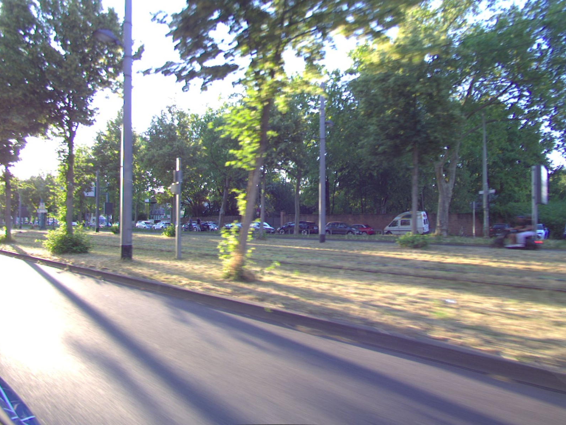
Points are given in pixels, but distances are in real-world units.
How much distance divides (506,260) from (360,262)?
14.7ft

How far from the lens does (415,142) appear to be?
15374 mm

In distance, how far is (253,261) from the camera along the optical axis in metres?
11.1

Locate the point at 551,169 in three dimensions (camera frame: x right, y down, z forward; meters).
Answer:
(57.12, -8.88, 75.65)

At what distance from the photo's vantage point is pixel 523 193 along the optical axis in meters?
53.0

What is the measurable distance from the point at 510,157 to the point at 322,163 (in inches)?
1853

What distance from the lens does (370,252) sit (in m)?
14.2

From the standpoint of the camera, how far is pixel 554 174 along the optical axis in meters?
74.1

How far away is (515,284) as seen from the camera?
707cm

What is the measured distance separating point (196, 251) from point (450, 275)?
410 inches

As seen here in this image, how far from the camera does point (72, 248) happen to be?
13546 millimetres

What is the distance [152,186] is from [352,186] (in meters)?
29.4

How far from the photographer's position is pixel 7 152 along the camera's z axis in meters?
18.9

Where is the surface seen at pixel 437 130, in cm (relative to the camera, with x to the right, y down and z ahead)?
(678, -350, 1558)

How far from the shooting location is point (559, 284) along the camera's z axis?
6.96 meters

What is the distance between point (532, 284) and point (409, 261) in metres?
3.84

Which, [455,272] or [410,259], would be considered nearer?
[455,272]

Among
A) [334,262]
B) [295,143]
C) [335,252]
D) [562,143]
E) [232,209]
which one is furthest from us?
[232,209]

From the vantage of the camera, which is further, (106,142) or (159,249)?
(106,142)

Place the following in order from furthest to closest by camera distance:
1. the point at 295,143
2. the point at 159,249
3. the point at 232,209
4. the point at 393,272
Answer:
1. the point at 232,209
2. the point at 295,143
3. the point at 159,249
4. the point at 393,272

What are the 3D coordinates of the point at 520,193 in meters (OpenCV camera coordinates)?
(34.95, -2.69, 52.36)

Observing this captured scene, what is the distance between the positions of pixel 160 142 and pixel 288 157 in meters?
11.0

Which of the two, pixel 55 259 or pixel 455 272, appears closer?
pixel 455 272
